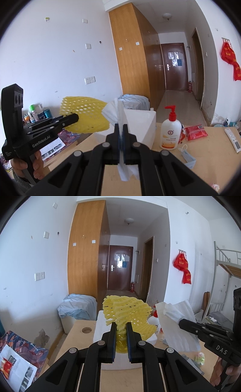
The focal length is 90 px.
The depth of the lotion bottle near column 170, row 133 is 286 mm.
The straight-line distance between the lotion bottle near column 170, row 133 and the spot at pixel column 144, row 51 is 1505 mm.
Measured from the camera, the spot at pixel column 184, row 136 is 342 mm away.
Out of the spot at pixel column 135, row 25 and the spot at pixel column 69, row 65, the one further from the camera is the spot at pixel column 135, row 25.
Ranking the spot at pixel column 144, row 51 and the spot at pixel column 59, row 141 by depth, the farther comes out as the spot at pixel column 144, row 51.
